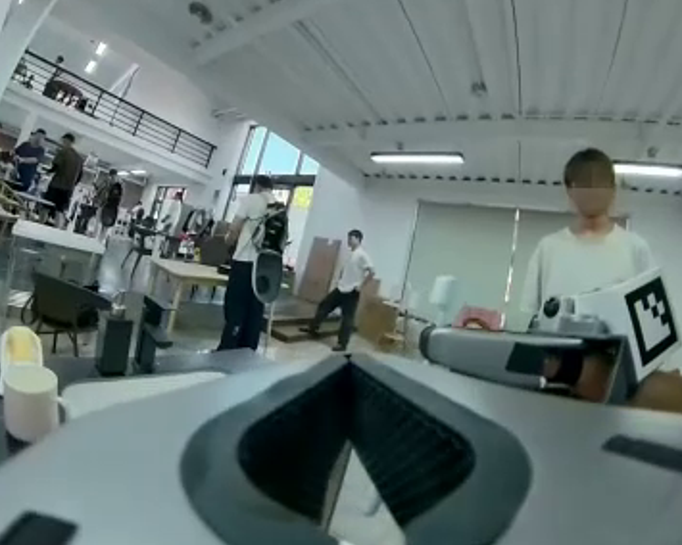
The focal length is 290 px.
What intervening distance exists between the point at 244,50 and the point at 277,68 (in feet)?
1.140

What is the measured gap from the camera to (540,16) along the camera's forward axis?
1117mm

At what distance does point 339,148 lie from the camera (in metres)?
3.981

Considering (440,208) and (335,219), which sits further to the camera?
(335,219)

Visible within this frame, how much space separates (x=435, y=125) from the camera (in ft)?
8.697

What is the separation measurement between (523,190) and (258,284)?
3801mm

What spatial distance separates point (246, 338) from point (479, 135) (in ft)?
9.240

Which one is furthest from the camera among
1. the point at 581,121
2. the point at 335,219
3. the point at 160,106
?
the point at 160,106

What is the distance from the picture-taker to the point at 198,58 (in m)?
2.052

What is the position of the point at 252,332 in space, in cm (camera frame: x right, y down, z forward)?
(-72.0, 50.9, 236.0)

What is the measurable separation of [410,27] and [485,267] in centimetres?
339.4

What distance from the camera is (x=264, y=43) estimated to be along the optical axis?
6.191ft

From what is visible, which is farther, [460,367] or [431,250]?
[431,250]

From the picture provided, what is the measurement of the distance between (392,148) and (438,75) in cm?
158.6

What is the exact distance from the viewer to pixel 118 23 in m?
1.480

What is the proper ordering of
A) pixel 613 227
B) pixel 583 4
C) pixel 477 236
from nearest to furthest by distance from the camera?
1. pixel 613 227
2. pixel 583 4
3. pixel 477 236

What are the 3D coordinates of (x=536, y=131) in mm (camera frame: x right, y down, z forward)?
(1817, -1231, 2140)

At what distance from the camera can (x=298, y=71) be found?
2270 millimetres

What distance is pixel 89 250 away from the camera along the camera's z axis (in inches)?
68.34

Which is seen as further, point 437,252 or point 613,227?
point 437,252

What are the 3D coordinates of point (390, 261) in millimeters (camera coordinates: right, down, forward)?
(807, -160, 4665)

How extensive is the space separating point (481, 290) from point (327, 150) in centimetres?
307.2

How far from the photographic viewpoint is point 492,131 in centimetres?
235.0
